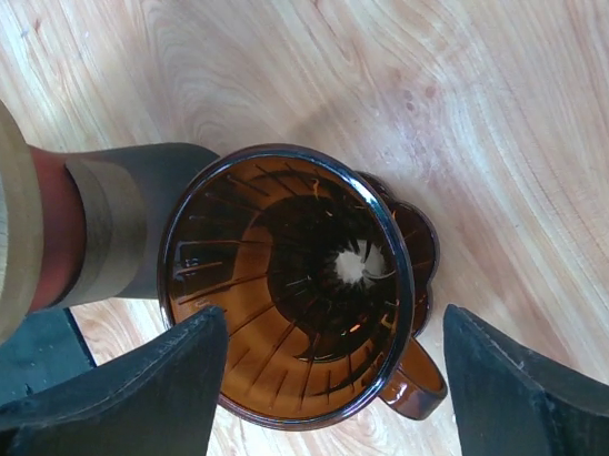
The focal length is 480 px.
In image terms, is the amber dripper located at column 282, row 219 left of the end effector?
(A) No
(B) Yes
B
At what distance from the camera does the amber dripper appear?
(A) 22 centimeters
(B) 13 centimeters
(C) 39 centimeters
A
